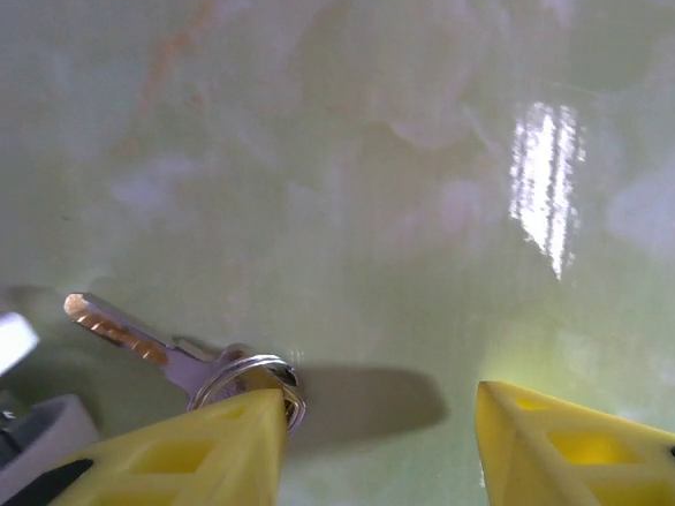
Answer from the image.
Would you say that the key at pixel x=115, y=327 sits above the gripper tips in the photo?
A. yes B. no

A

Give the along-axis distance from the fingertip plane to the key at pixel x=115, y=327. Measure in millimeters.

7mm

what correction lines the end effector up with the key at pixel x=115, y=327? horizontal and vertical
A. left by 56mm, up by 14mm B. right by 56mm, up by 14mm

A

